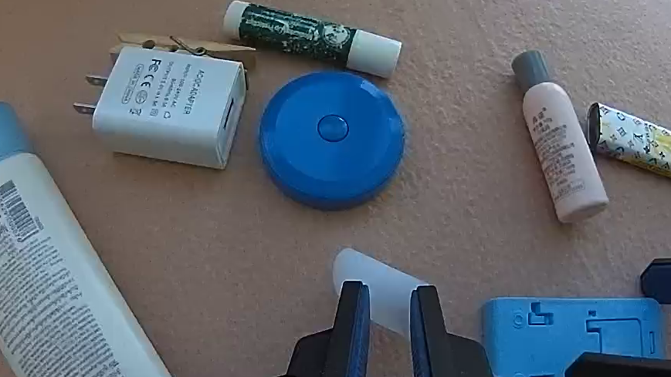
Input: A scan reads the image's pixels row by row starting from the top. Which does it reach first, the small white cap located at (371, 55) or the round blue tape measure? Format: JSON
Output: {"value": "the small white cap"}
Input: With the camera held level facing north, which way from centre lies the patterned lighter, east or west? Format: JSON
Output: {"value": "east"}
Input: In a y-up frame laid over the photo, is the y component of the offset vector from the small white cap located at (371, 55) toward the patterned lighter negative or positive? Format: JSON
Output: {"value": "negative"}
Input: If a spotlight crossed the photo starting at the right edge, would it light the patterned lighter before or after lighting the centre? Format: JSON
Output: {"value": "before"}
